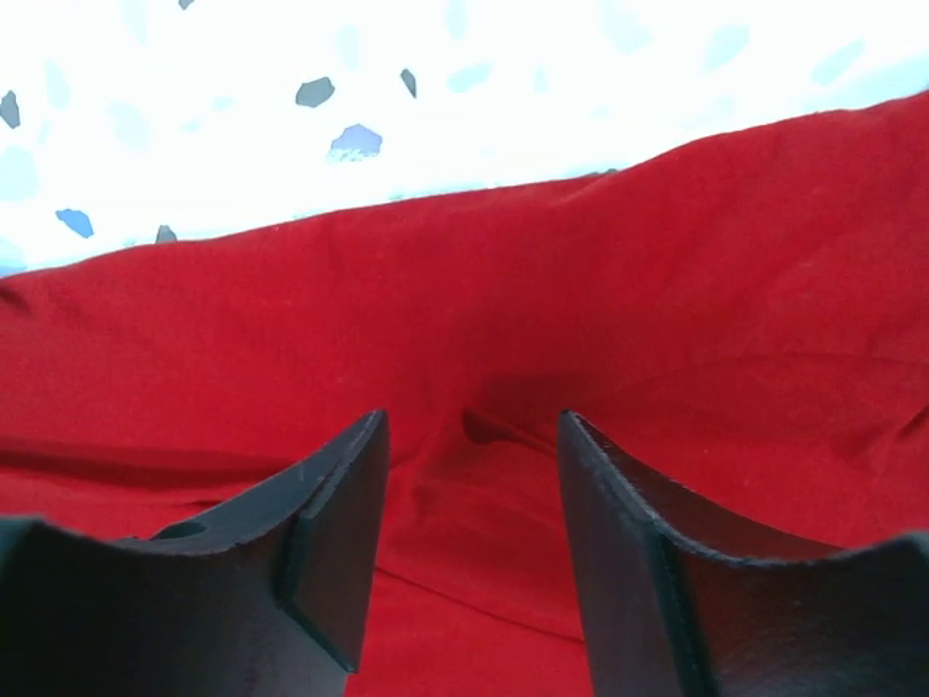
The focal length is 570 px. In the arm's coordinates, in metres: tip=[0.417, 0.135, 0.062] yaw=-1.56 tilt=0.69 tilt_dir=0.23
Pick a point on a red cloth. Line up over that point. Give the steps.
Red cloth: at (717, 298)
Spot straight below the gripper: (492, 390)
Error right in the picture ≈ 0.064 m
Error up in the picture ≈ 0.032 m
Picture right, in the arm's axes = (cos(yaw), sin(yaw)) = (cos(-1.56), sin(-1.56)) = (0.011, -1.000)
Picture up, in the arm's axes = (-sin(yaw), cos(yaw)) = (1.000, 0.011)
Move = error right × picture right + error up × picture up = 0.064 × (0.011, -1.000) + 0.032 × (1.000, 0.011) = (0.033, -0.064) m
Goal = tip + move = (0.417, 0.135) + (0.033, -0.064) = (0.450, 0.071) m
Distance to move = √(0.033² + (-0.064)²) = 0.072 m
Already lined up (within 0.02 m)? 0.072 ≥ 0.02, so no
